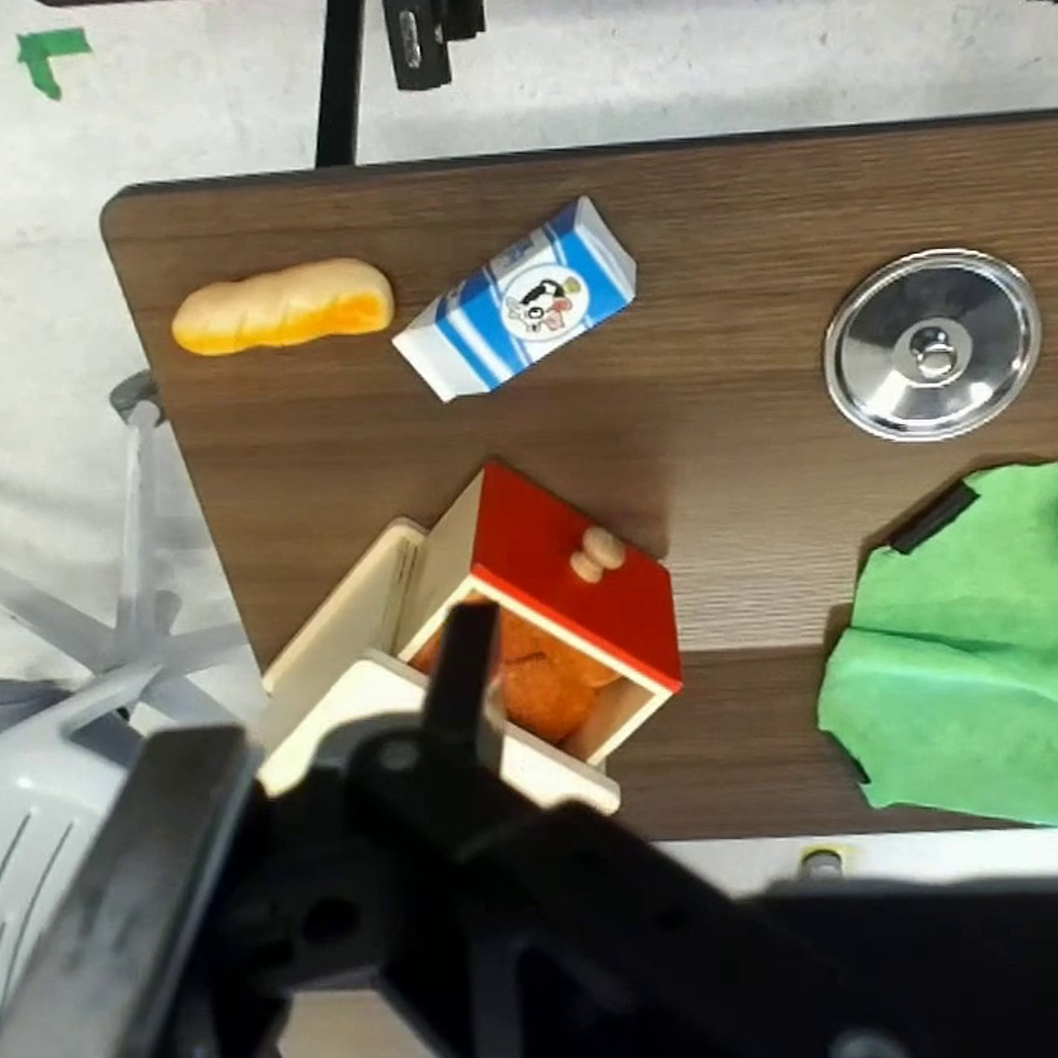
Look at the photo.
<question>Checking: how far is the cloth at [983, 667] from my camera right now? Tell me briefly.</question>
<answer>From the lens, the cloth at [983, 667] is about 600 mm away.</answer>
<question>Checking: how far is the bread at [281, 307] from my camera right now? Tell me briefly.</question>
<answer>From the lens, the bread at [281, 307] is about 486 mm away.</answer>
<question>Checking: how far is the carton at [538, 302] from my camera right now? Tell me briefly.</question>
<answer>From the lens, the carton at [538, 302] is about 463 mm away.</answer>
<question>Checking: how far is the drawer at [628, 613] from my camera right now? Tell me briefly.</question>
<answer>From the lens, the drawer at [628, 613] is about 538 mm away.</answer>
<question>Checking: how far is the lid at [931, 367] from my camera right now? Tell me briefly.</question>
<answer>From the lens, the lid at [931, 367] is about 512 mm away.</answer>
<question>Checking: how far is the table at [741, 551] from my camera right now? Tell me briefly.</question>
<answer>From the lens, the table at [741, 551] is about 582 mm away.</answer>
